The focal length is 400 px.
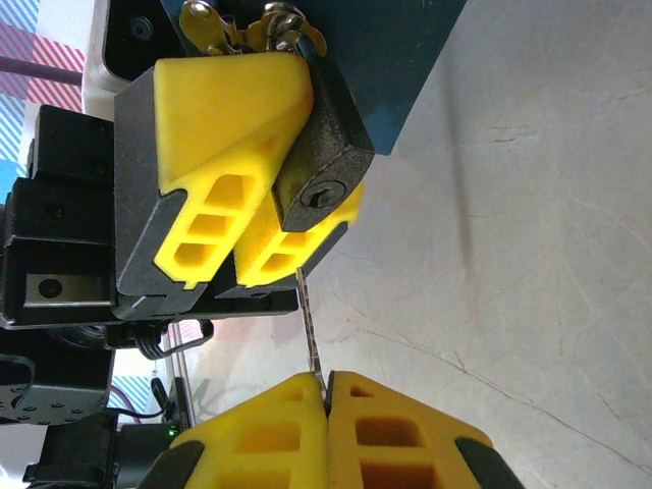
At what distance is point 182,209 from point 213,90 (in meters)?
0.027

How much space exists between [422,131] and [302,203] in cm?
10.7

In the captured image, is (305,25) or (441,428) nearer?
(441,428)

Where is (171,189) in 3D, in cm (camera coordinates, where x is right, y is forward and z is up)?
(-3.2, 8.5, 1.2)

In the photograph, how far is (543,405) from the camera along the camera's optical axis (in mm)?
110

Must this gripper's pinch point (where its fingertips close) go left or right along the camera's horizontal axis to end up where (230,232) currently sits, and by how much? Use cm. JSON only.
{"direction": "left", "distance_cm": 2.5}

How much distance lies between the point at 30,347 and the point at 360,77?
0.207 metres

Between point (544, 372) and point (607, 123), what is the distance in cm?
7.1

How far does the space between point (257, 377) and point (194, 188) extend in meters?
0.236

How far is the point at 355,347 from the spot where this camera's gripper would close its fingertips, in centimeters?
10.4

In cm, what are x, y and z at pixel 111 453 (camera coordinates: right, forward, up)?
(-20.8, 39.3, -20.6)

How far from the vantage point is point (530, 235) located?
123mm

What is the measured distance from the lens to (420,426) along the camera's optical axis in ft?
0.220

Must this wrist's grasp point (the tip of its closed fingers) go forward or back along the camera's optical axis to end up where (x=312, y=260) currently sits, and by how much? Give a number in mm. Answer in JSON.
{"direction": "forward", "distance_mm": 37}

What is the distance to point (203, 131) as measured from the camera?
0.086 m

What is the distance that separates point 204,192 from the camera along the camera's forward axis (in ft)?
0.293

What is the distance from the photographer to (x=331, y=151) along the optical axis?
81mm

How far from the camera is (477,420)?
0.128 metres

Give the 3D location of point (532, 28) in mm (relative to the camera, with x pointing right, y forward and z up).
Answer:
(72, 136, 75)

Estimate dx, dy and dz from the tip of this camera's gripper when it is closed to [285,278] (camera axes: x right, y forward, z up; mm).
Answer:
(-13, 40, 24)

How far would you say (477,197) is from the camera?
0.473ft

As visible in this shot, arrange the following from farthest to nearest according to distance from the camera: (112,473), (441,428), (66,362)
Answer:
(112,473) > (66,362) > (441,428)

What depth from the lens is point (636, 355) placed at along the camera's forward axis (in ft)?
0.308

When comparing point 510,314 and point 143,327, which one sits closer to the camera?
point 510,314

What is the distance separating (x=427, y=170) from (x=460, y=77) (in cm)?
3.9

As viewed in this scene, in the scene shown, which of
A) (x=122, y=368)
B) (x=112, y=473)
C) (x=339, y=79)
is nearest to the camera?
(x=339, y=79)

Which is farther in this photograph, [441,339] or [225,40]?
[441,339]
